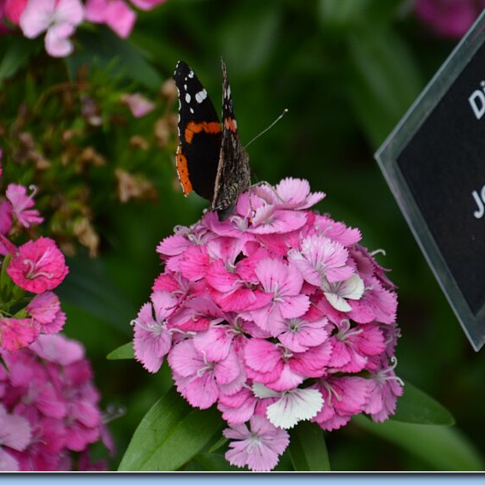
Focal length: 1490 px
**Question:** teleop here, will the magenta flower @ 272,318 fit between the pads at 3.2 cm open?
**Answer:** No.

